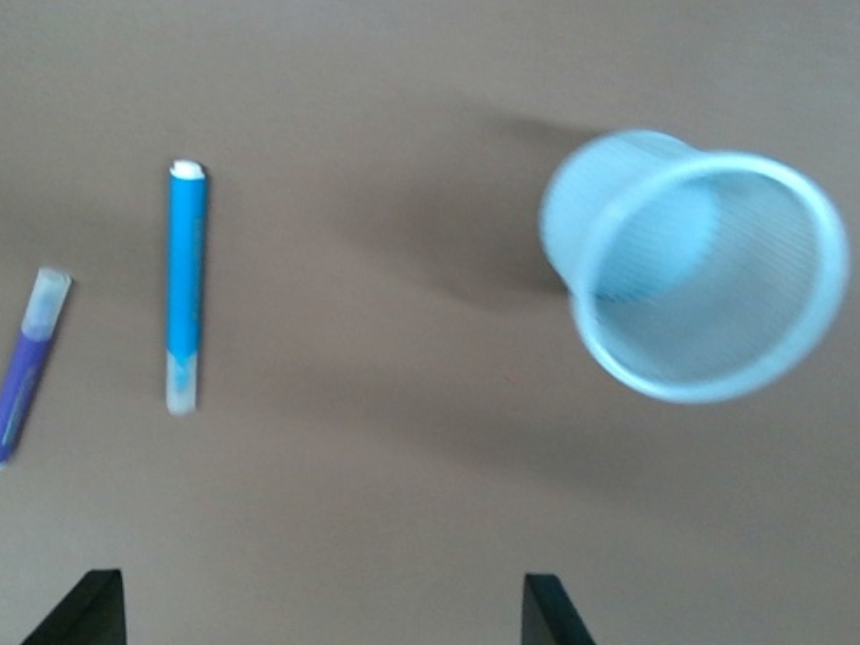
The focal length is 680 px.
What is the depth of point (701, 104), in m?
0.30
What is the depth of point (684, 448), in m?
0.37
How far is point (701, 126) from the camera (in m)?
0.30
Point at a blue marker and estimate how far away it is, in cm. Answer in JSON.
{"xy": [187, 175], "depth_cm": 31.0}
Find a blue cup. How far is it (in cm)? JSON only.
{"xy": [700, 261], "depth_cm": 32.2}
